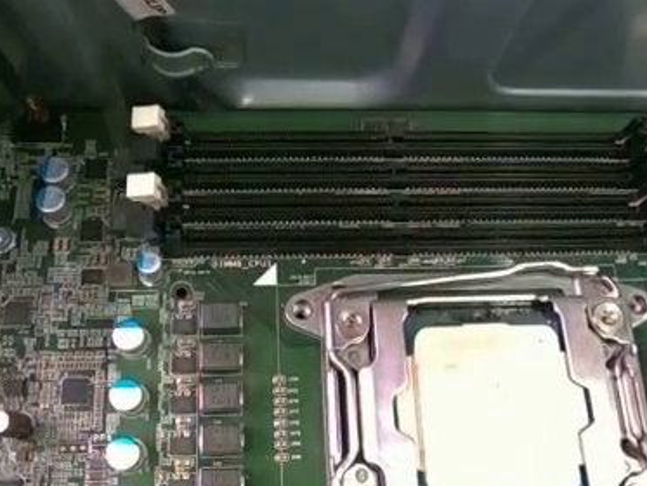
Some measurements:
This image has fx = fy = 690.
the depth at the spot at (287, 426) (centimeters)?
17 centimeters
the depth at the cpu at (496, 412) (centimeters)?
17 centimeters
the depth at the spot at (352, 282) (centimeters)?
19 centimeters
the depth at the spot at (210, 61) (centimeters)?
19 centimeters
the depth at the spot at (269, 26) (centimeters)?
18 centimeters
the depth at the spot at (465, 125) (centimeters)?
21 centimeters
